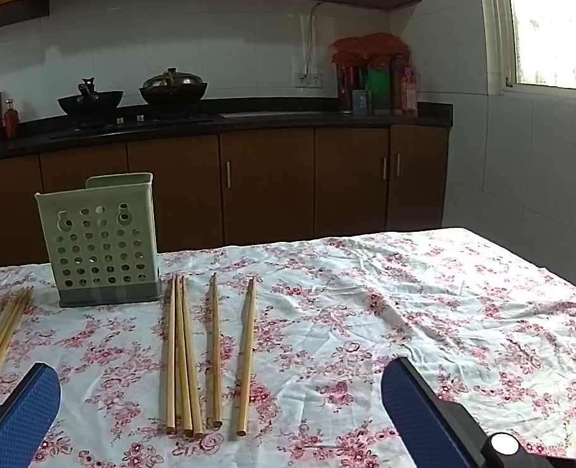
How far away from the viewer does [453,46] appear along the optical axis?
1.639 meters

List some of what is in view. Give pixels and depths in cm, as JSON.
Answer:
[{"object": "pale green perforated utensil holder", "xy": [100, 242], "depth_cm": 38.3}]

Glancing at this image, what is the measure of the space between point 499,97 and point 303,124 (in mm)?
888

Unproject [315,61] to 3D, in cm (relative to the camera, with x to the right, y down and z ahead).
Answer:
(18.4, -97.0, 205.0)

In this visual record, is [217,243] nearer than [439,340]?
No

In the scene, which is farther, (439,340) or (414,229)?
(414,229)

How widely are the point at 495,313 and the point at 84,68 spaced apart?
6.738 ft

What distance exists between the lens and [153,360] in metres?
0.317

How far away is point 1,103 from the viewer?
1565mm

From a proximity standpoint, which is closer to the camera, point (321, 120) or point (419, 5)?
point (321, 120)

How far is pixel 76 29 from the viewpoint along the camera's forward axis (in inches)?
63.50

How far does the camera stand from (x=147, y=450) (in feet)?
0.726

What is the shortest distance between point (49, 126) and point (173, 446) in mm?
1990

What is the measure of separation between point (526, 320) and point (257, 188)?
1319 mm

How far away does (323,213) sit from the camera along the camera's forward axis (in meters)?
1.729

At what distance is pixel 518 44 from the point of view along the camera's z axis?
1394 mm

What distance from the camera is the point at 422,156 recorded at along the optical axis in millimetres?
1789

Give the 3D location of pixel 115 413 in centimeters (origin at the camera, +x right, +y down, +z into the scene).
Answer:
(-12.6, 13.7, 24.9)
